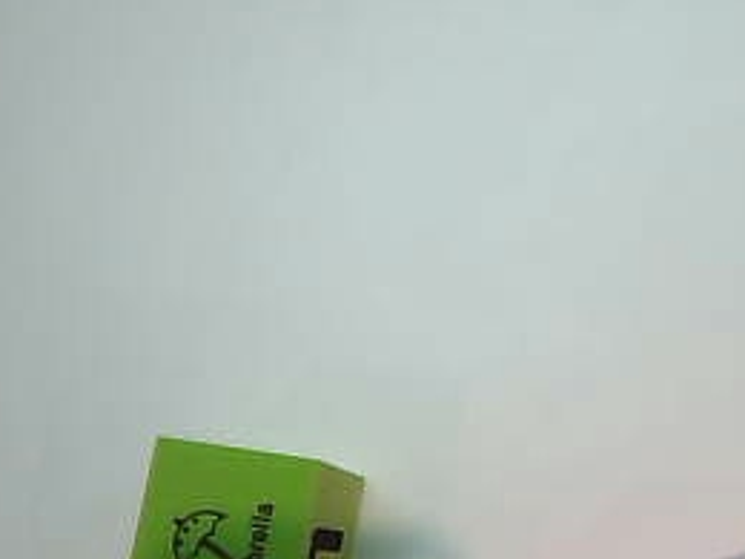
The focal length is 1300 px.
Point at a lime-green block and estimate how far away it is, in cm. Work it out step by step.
Location: (247, 534)
Edge pixels: (141, 515), (349, 555)
Apparent size = sqrt((349 - 141)^2 + (555 - 515)^2) = 212 px
Actual size: about 6.5 cm
Distance from the camera = focal length * actual size / apparent size = 1300 * 6.5 / 212 = 39.9 cm
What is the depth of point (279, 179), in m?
0.456
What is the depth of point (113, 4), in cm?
47.9
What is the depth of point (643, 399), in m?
0.422
